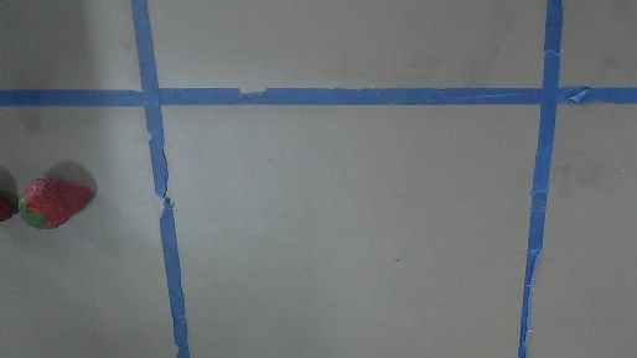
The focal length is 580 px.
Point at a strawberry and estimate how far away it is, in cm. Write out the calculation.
Location: (51, 202)
Opposite edges: (48, 228), (61, 181)
Apparent size = √((61 − 48)² + (228 − 181)²) = 49 px
Physical size ≈ 2.9 cm
Distance from the camera = focal length × physical size / apparent size = 580 × 2.9 / 49 = 34.3 cm
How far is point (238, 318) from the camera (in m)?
0.399
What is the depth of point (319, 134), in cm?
35.9
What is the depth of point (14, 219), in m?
0.373
